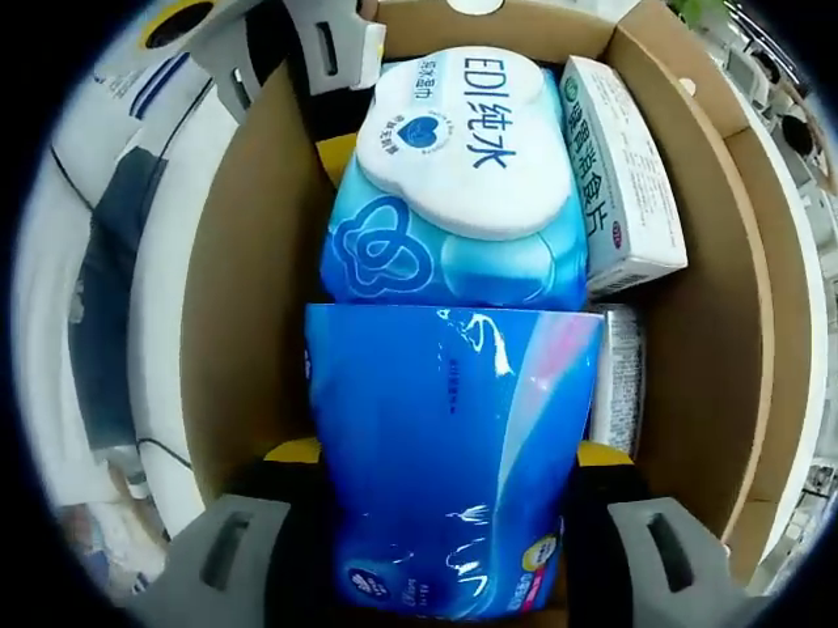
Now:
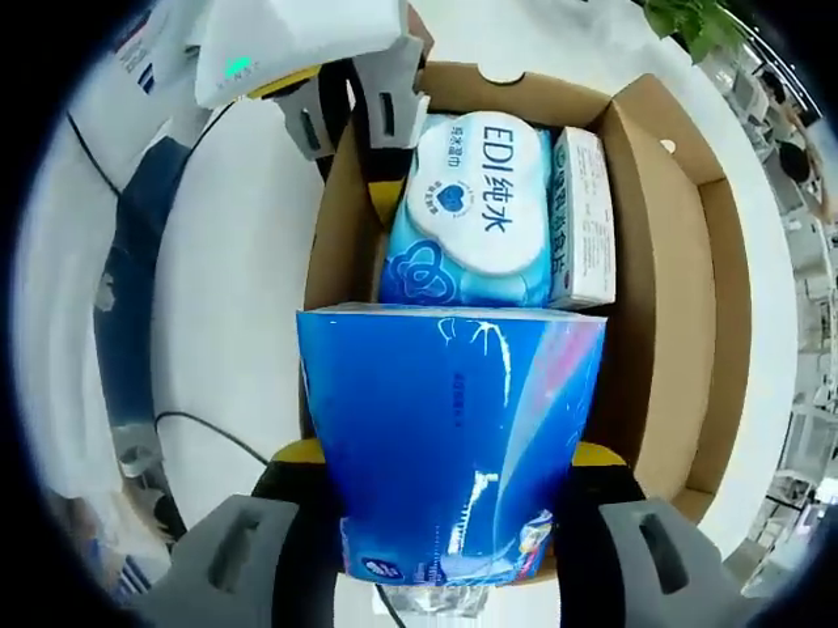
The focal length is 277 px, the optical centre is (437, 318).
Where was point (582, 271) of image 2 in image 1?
[638, 218]
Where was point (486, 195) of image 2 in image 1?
[472, 123]
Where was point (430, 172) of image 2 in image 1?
[389, 107]
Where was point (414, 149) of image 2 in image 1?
[370, 90]
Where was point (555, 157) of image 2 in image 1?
[564, 93]
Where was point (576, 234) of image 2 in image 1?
[618, 169]
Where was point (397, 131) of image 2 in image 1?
[341, 66]
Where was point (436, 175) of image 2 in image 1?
[398, 110]
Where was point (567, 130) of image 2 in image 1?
[573, 59]
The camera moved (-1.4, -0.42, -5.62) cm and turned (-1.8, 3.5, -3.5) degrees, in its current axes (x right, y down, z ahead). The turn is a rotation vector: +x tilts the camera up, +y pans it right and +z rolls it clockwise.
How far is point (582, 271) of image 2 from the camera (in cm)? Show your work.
Match in image 1: (638, 218)
Lens distortion: too large to triangulate
Estimated depth ≈ 12.5 cm
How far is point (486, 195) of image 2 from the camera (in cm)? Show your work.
Match in image 1: (472, 123)
Lens distortion: too large to triangulate
Estimated depth ≈ 13.1 cm
